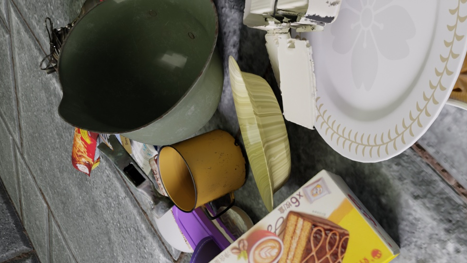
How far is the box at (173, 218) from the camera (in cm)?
75.6
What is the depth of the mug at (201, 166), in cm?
63.5
